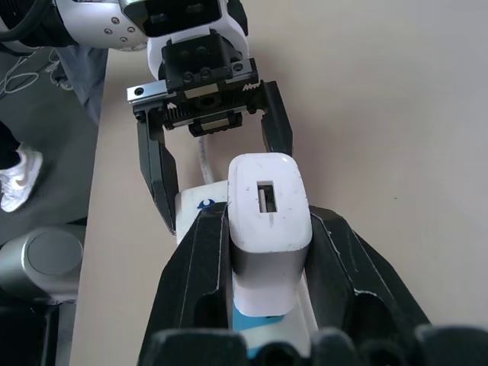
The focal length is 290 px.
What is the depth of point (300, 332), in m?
0.141
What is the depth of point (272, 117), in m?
0.156
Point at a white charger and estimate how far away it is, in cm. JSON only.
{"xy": [270, 223], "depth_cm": 8.0}
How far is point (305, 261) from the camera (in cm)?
8.5
